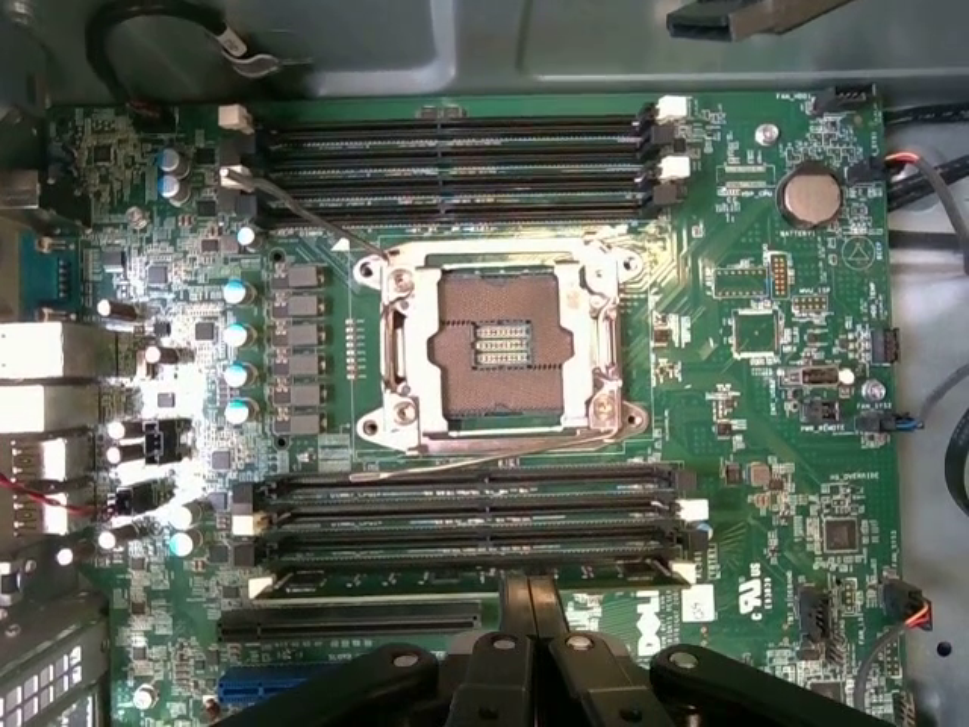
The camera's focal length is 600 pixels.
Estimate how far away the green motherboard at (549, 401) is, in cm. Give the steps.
Physical size ~ 28.7 cm
Opposite edges: (104, 418), (894, 388)
Size in the image = sqrt((894 - 104)**2 + (418 - 388)**2) = 791 px
Depth = focal length * physical size / size in the image = 600 * 28.7 / 791 = 21.8 cm
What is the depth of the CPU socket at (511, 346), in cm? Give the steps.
Physical size ~ 8.4 cm
Opposite edges: (382, 350), (620, 343)
Size in the image = sqrt((620 - 382)**2 + (350 - 343)**2) = 238 px
Depth = focal length * physical size / size in the image = 600 * 8.4 / 238 = 21.2 cm
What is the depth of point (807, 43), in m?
0.19
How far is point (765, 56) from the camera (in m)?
0.20
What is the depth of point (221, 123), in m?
0.20
